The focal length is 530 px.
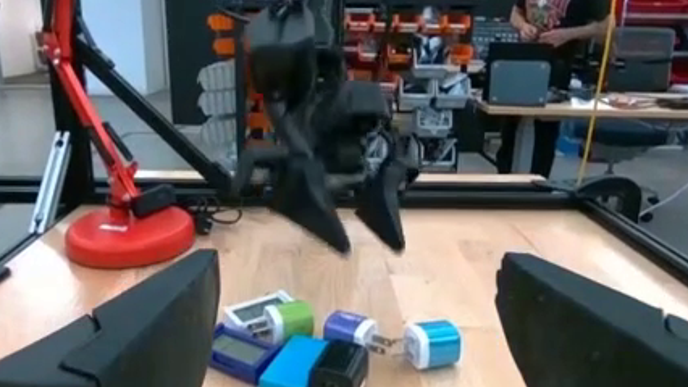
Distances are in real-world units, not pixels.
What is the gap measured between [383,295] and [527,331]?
427 millimetres

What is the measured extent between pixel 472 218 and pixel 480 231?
48 millimetres

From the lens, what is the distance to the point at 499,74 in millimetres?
2322

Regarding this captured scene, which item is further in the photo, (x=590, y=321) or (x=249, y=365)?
(x=249, y=365)

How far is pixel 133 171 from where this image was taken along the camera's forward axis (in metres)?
0.60

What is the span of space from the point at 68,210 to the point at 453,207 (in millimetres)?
543

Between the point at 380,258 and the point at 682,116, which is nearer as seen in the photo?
the point at 380,258

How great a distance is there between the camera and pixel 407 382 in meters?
0.39

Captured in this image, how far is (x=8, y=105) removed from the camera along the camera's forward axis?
4680 mm

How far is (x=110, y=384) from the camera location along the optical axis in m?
0.06

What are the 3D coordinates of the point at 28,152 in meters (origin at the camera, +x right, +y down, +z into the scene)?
(-2.052, -0.267, 3.240)

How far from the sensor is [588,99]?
2459 mm

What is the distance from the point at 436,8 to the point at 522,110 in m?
0.58

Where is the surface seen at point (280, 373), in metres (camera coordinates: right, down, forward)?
(-0.046, 0.127, 0.371)

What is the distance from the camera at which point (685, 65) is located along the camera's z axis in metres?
3.36

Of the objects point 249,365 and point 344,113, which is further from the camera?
point 344,113

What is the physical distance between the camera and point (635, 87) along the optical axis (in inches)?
113.77
